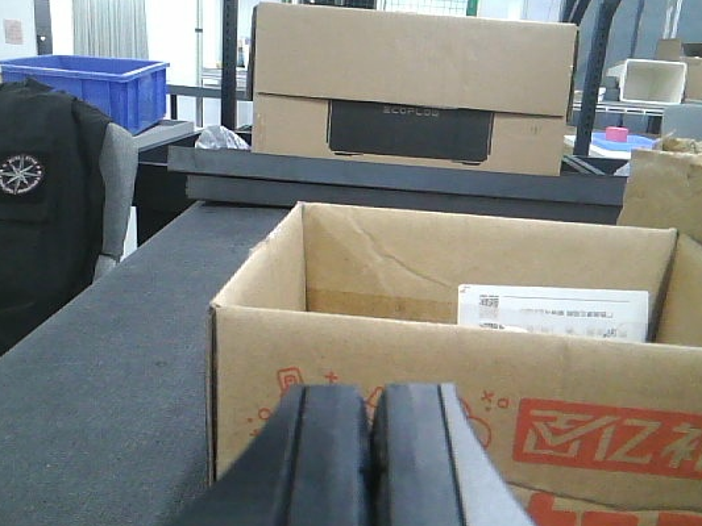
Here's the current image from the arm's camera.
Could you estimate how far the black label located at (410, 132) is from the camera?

98 cm.

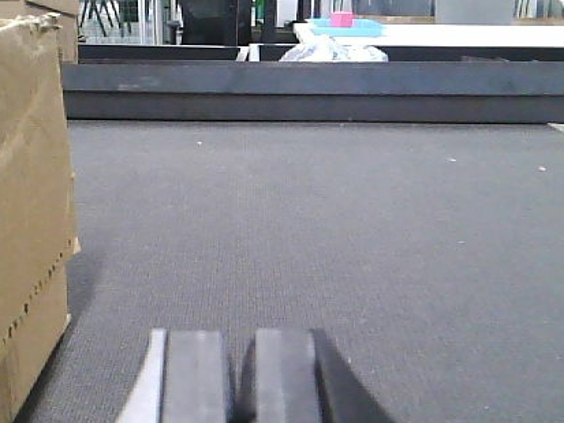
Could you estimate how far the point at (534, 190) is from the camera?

71 cm.

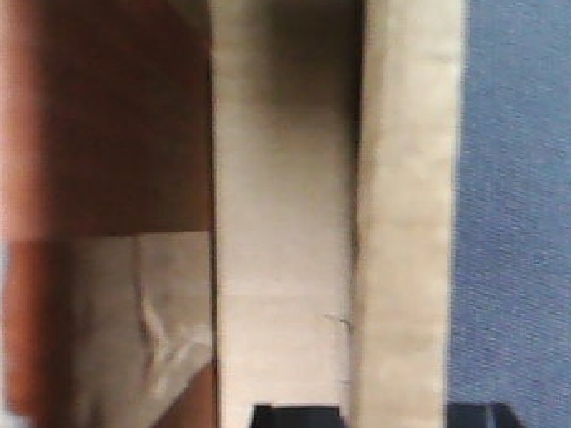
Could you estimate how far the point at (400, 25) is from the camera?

7 cm.

